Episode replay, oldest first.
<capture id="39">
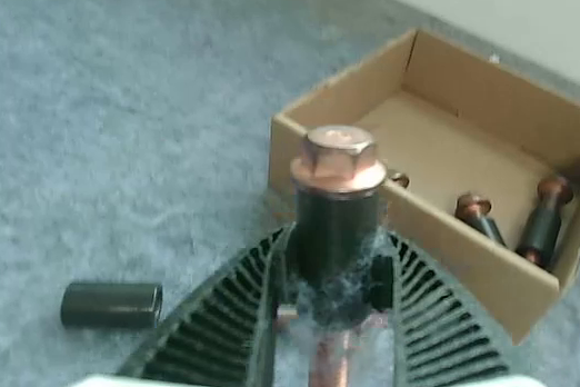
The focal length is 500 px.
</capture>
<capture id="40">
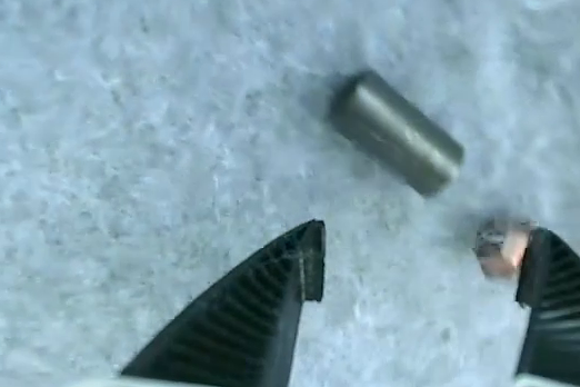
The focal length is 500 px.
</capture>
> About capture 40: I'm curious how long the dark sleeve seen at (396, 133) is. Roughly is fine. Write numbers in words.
four centimetres
